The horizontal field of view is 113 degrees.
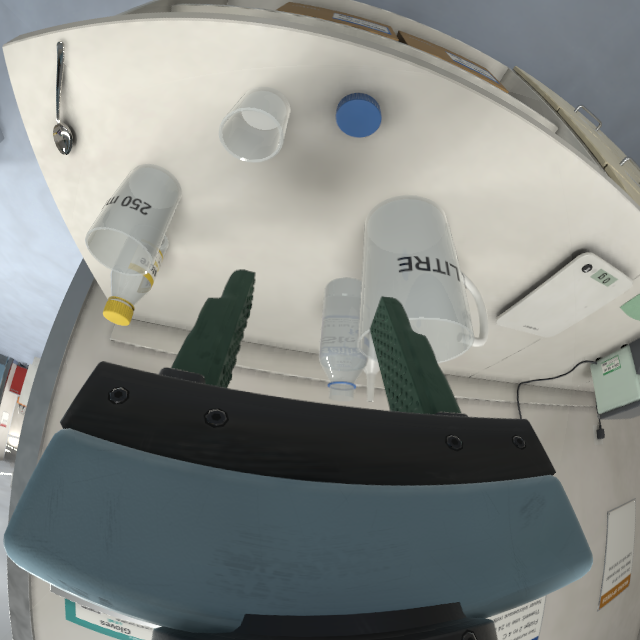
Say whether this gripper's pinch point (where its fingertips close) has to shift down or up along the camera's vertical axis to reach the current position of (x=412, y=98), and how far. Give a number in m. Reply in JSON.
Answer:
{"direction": "up", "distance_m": 0.176}

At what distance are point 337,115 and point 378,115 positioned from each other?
3.4 cm

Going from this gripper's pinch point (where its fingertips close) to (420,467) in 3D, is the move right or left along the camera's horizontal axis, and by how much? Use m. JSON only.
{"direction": "right", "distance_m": 0.022}

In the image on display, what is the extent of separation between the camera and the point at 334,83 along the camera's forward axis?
216mm

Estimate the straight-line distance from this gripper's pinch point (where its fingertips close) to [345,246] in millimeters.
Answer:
266

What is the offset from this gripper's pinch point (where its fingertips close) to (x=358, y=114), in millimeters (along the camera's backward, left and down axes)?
(-74, -33, -159)

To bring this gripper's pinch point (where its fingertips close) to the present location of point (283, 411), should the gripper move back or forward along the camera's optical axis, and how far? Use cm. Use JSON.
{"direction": "back", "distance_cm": 9.0}

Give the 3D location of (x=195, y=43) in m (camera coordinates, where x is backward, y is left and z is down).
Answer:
(-0.180, 0.100, -0.222)

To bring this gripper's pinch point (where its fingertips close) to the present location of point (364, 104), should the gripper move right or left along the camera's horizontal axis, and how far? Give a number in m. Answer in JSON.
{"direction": "right", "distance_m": 0.037}

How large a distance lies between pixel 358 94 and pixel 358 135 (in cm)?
3.7

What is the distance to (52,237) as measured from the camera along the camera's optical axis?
68.27 inches

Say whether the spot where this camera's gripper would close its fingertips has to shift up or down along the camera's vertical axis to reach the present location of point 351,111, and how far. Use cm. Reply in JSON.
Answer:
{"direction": "up", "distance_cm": 16.0}

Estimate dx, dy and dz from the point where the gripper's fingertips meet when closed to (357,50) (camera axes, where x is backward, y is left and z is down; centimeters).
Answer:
(-3.5, -3.1, -19.8)

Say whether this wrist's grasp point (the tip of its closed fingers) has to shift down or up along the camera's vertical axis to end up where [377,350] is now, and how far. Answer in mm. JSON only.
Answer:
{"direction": "down", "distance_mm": 22}

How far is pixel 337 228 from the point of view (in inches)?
14.73

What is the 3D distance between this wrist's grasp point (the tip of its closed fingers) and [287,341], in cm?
53.7

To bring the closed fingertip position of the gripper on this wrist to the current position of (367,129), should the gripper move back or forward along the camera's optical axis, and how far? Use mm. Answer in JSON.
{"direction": "forward", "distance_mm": 86}

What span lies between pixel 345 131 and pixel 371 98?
0.037 meters

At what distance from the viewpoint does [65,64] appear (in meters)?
0.168

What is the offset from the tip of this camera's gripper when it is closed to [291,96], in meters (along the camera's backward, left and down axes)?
(-0.076, 0.022, -0.180)
